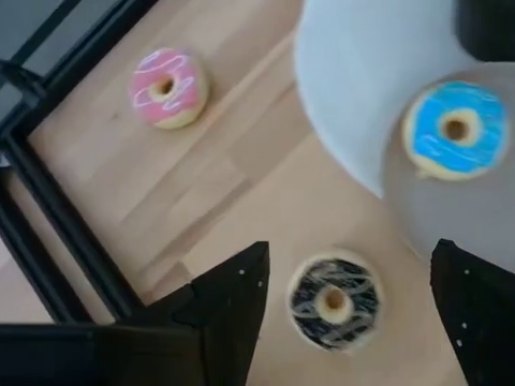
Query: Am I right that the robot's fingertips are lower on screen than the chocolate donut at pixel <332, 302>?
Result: no
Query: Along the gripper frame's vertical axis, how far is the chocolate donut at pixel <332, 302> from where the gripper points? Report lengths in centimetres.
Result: 12.8 centimetres down
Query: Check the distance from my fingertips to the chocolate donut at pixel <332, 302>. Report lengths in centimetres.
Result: 19.5 centimetres
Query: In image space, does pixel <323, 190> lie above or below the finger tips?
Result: above
